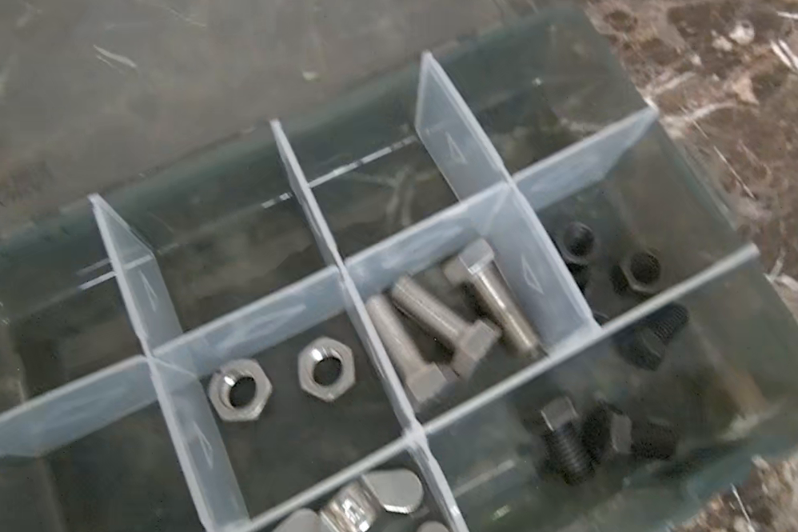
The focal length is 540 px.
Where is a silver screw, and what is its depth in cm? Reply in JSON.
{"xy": [470, 270], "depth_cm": 23.5}
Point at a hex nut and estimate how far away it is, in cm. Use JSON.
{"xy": [241, 370], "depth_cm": 23.1}
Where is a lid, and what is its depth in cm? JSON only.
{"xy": [177, 2], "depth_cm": 29.9}
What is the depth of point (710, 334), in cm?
24.7
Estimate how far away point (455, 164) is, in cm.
24.7
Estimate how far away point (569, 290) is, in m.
0.199
